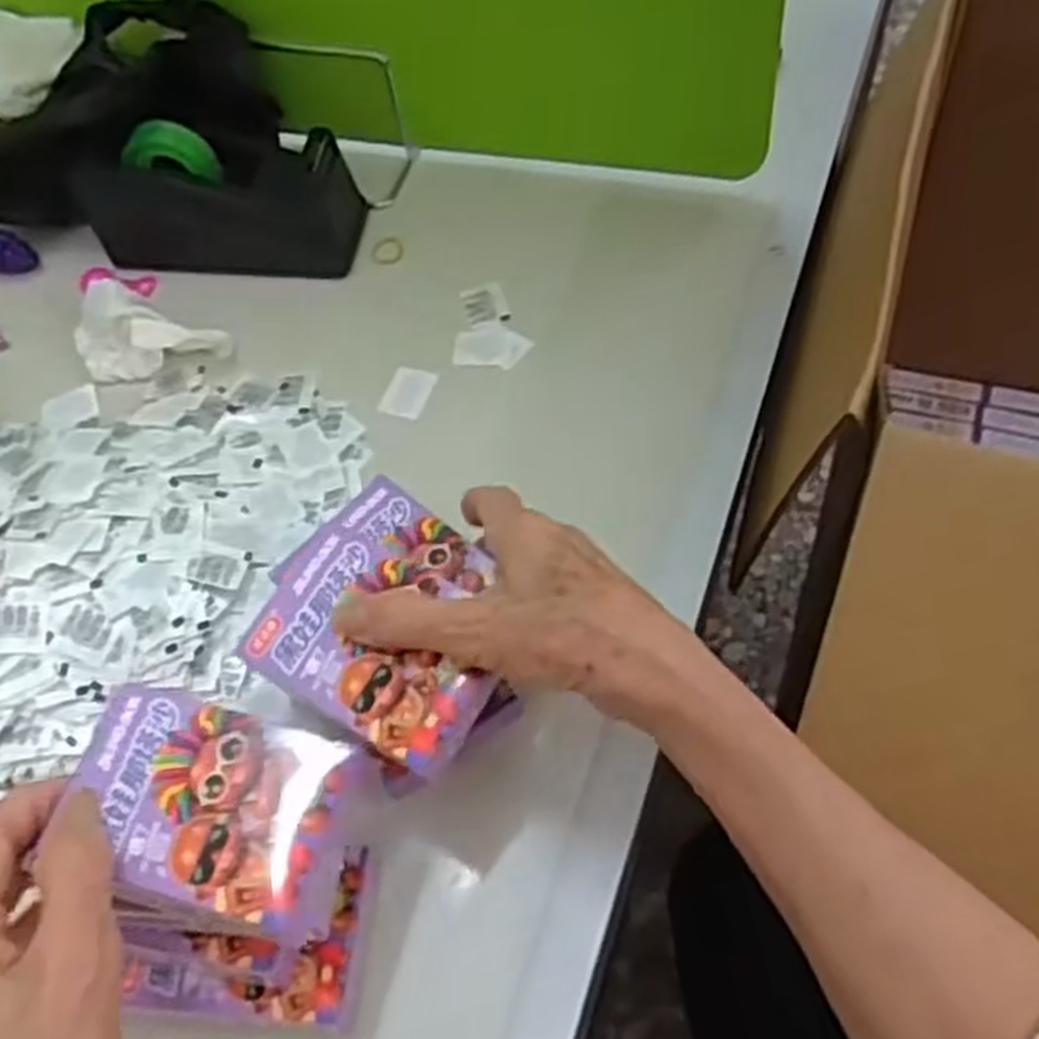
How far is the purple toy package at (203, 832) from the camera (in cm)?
35.3
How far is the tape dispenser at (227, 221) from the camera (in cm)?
58.6
